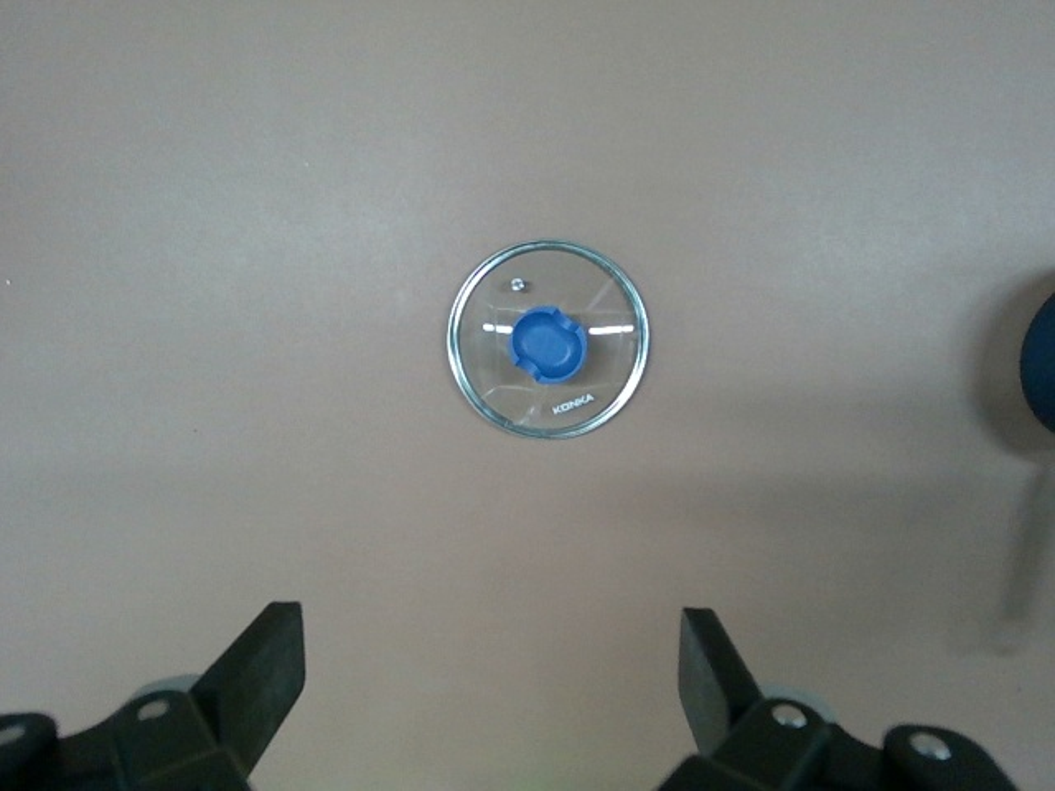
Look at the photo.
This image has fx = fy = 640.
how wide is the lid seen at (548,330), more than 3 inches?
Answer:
yes
